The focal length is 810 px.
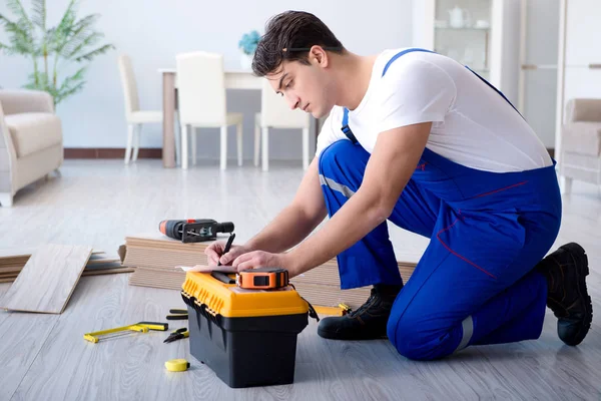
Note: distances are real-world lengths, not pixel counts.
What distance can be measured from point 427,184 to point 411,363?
15.7 inches

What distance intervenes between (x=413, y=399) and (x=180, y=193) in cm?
349

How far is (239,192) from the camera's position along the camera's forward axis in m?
4.98

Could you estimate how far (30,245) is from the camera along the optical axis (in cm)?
302

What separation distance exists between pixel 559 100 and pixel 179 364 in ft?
18.4

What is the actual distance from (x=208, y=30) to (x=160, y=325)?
5892mm

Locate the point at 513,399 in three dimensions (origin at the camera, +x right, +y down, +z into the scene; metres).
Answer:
(0.41, 0.38, 1.56)

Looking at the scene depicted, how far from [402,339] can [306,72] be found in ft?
2.08

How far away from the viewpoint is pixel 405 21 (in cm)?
778

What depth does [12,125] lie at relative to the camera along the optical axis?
4.48 metres

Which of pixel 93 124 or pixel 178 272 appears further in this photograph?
pixel 93 124

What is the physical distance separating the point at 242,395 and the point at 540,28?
21.8ft

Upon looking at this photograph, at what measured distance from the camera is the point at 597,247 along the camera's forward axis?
3.25 metres

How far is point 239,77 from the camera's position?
6574mm

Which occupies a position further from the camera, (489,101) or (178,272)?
(178,272)

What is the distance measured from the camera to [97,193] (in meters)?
4.87

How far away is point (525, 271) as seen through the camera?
1.82 m

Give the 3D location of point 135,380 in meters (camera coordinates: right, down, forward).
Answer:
(-0.34, 0.37, 1.65)

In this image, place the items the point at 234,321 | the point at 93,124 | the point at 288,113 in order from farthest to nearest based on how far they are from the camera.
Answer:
1. the point at 93,124
2. the point at 288,113
3. the point at 234,321

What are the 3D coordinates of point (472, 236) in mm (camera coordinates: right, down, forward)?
(379, 78, 1780)

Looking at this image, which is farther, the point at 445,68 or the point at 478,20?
the point at 478,20

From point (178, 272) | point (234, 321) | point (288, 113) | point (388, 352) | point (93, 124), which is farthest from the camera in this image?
point (93, 124)

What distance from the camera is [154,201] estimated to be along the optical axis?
4562 mm
